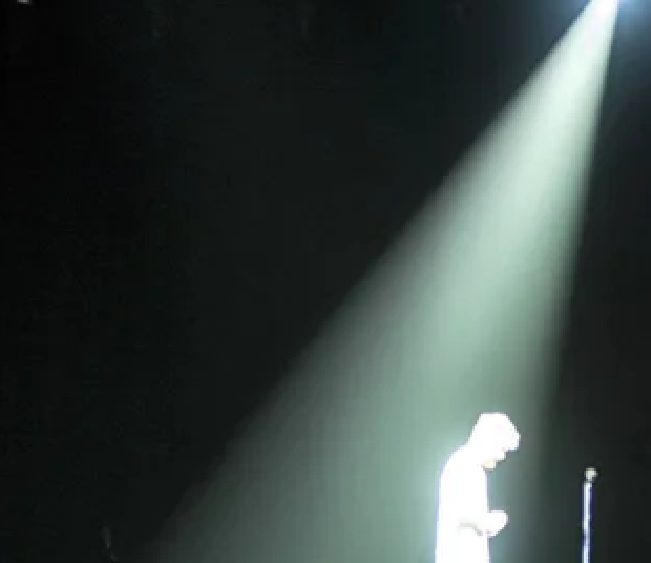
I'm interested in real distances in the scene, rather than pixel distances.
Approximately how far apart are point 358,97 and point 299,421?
1992 mm

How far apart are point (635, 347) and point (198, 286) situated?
2622 millimetres

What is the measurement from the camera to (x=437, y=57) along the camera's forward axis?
9.42 m

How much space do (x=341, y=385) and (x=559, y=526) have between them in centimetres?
160

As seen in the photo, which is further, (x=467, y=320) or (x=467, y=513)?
(x=467, y=320)

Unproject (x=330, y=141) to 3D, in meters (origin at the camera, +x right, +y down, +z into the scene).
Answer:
(0.03, -0.85, 9.55)

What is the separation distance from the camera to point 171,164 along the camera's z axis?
947 centimetres

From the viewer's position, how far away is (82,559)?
913cm

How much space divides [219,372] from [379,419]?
39.2 inches

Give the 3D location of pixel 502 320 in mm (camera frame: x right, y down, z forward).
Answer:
(1062, 232, 9313)

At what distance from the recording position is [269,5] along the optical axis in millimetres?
9487

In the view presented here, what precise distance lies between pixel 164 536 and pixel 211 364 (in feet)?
3.46

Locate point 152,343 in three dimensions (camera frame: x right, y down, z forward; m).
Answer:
(-1.03, 0.37, 9.34)

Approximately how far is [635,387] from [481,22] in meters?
2.36

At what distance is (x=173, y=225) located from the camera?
944cm

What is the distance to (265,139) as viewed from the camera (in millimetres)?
9558

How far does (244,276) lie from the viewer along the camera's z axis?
9460 millimetres

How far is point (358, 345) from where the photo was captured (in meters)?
9.45

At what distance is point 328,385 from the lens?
938 centimetres

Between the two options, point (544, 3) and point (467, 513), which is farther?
point (544, 3)
